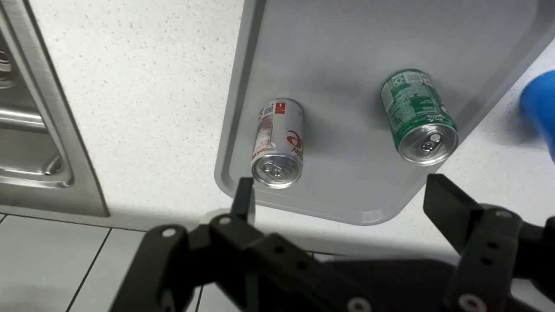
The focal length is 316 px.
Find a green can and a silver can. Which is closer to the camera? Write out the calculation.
Green can: at (416, 108), depth ≈ 30.4 cm
Silver can: at (279, 134), depth ≈ 33.7 cm
Depths: 30.4 < 33.7
Closer: green can
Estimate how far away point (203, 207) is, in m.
0.566
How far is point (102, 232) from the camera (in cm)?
61.8
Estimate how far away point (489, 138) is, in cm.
42.3
